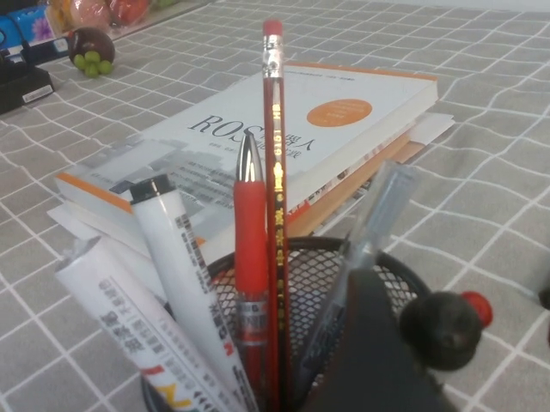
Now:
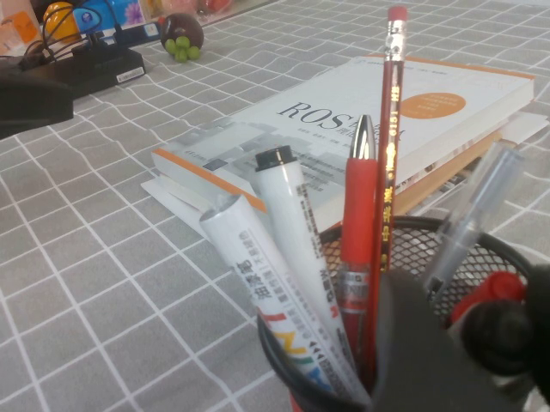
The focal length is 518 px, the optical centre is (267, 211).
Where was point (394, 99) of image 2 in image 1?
[276, 117]
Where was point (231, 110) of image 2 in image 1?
[144, 126]
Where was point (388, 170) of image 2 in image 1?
[277, 191]
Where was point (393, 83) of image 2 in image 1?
[274, 101]
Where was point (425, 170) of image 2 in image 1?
[338, 177]
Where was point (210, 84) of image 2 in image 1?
[122, 99]
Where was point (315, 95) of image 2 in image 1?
[228, 107]
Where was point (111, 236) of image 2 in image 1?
[14, 272]
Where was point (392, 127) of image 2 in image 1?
[276, 146]
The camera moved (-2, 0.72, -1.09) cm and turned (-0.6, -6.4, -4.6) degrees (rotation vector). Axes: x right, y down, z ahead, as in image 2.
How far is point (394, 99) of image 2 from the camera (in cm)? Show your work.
In image 1: (276, 117)
Lens distortion: small
With the camera's turn undone = (276, 117) rotated by (0.6, 6.4, 4.6) degrees = (342, 114)
Parallax in x = 342 - 394 = -52 px
Pixels from centre = 342 - 267 = 75 px
Depth = (focal length * move right - pixels from centre * move ahead) / parallax = (518 * (-2) - 75 * (-1.09)) / (-52) = (-1036 - (-81.75)) / (-52) = -954.25 / (-52) = 18.4 cm
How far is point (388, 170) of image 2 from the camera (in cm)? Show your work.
In image 1: (277, 191)
Lens distortion: small
With the camera's turn undone = (277, 191) rotated by (0.6, 6.4, 4.6) degrees = (337, 189)
Parallax in x = 337 - 388 = -51 px
Pixels from centre = 337 - 267 = 70 px
Depth = (focal length * move right - pixels from centre * move ahead) / parallax = (518 * (-2) - 70 * (-1.09)) / (-51) = (-1036 - (-76.3)) / (-51) = -959.7 / (-51) = 18.8 cm
